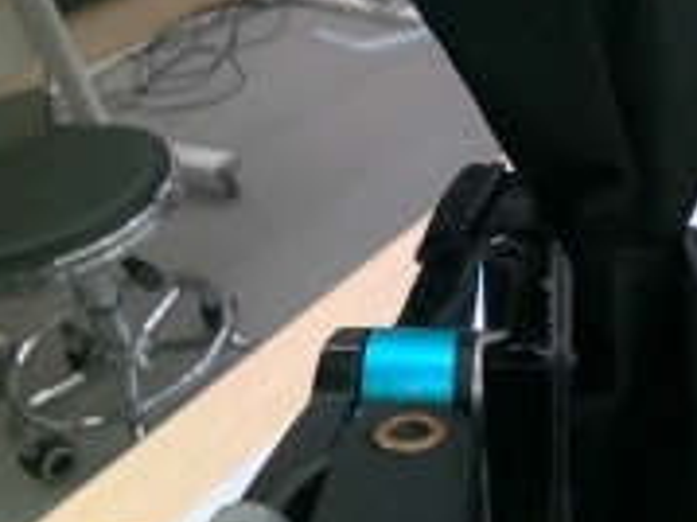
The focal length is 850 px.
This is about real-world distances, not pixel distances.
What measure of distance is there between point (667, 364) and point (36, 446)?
131.5cm

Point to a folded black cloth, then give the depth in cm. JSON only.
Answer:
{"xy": [597, 87], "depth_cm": 7.6}

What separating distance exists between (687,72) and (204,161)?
182.0 cm

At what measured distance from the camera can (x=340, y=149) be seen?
194.6 cm

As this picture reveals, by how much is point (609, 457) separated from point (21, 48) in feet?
6.460

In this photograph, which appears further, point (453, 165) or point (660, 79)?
point (453, 165)

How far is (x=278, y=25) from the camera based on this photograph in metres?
2.582

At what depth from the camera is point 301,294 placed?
5.148 ft

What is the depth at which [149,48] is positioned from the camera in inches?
104.37

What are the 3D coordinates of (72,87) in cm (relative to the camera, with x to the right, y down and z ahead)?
(-55.1, -35.7, 190.5)

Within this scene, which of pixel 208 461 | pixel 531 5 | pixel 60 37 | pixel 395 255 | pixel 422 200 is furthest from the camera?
pixel 60 37

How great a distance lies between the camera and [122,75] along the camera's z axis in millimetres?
2520

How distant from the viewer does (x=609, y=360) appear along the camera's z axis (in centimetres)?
8.4

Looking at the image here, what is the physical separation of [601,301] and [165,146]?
1.131m

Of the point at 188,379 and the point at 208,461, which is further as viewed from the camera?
the point at 188,379

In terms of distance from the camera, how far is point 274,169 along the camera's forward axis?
1935 millimetres

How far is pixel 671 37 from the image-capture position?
76mm

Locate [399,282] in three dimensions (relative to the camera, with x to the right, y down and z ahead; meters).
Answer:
(0.030, 0.012, 0.485)
